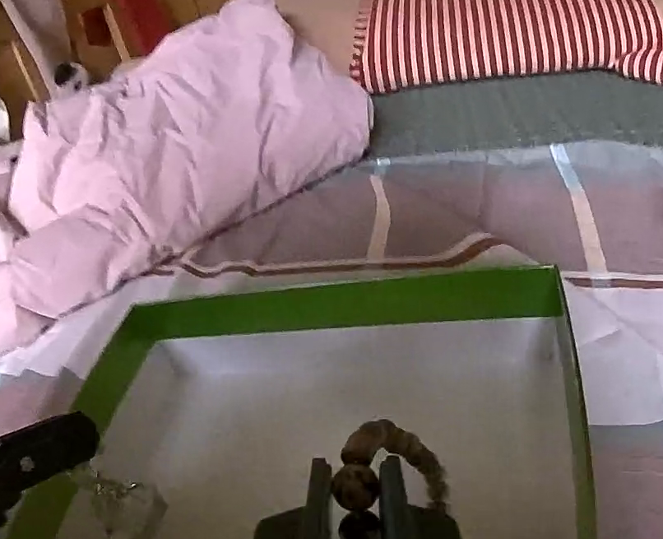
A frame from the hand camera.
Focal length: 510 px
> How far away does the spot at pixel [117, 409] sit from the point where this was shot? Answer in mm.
I'd say 297 millimeters.
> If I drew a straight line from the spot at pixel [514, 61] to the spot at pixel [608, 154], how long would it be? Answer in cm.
It's about 34.0 centimeters.
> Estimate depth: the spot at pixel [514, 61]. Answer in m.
Approximately 0.720 meters.
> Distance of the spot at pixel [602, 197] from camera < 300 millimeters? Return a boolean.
false
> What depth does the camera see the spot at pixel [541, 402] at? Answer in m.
Approximately 0.255 meters.
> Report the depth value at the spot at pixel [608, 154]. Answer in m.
Its depth is about 0.454 meters.
